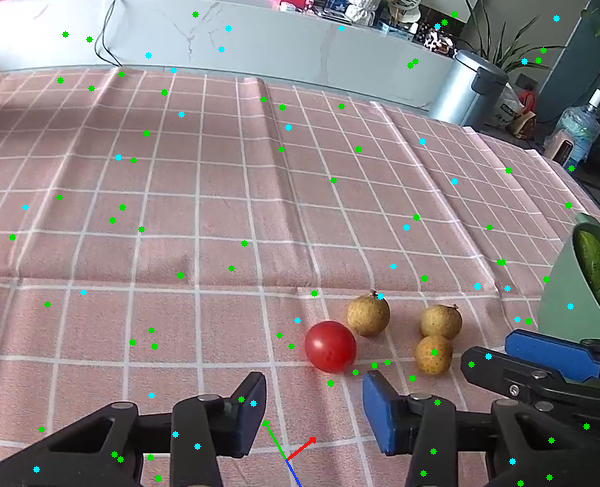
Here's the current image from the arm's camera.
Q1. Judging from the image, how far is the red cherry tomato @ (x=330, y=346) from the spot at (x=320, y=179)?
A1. 7.3 inches

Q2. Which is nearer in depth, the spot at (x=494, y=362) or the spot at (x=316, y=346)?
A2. The spot at (x=494, y=362)

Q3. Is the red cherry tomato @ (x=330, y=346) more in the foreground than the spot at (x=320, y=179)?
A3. Yep

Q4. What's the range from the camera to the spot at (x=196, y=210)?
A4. 10.9 inches

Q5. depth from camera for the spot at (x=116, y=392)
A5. 6.7 inches

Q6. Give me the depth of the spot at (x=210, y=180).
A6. 12.1 inches

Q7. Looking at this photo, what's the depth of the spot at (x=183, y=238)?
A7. 10.0 inches

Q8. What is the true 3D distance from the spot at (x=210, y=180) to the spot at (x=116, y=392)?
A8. 7.3 inches

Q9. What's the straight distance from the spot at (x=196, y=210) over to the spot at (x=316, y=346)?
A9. 5.4 inches

